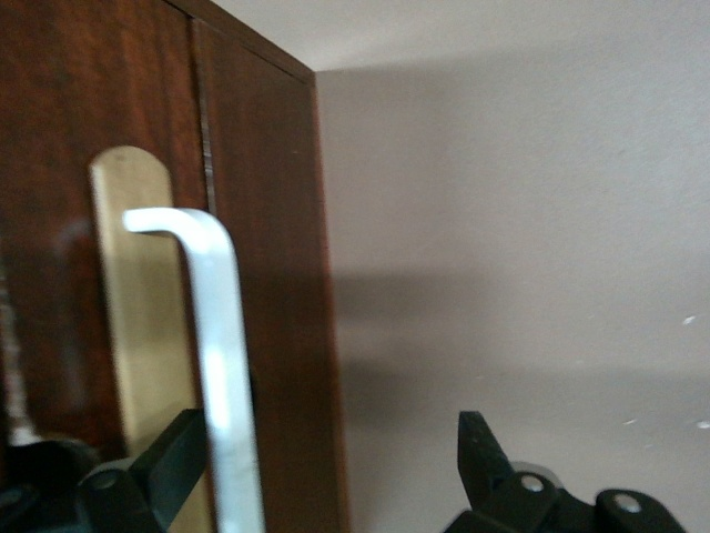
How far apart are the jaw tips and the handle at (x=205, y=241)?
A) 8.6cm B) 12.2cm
A) 8.6cm
